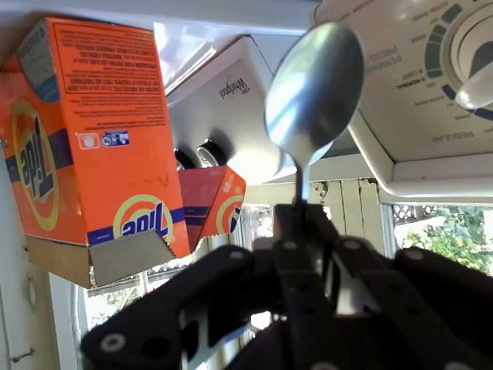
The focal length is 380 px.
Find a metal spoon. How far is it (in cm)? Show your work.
Pixel: (314, 94)
Edge pixels: (271, 87), (345, 128)
Size in pixels = √((345 - 271)² + (128 - 87)²) = 85 px
Actual size ≈ 3.3 cm
Distance from the camera = focal length × actual size / size in pixels = 380 × 3.3 / 85 = 14.8 cm
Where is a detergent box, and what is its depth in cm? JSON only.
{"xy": [79, 104], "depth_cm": 30.1}
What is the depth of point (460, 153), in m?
0.271
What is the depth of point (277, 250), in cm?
12.4
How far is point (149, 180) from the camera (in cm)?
34.1
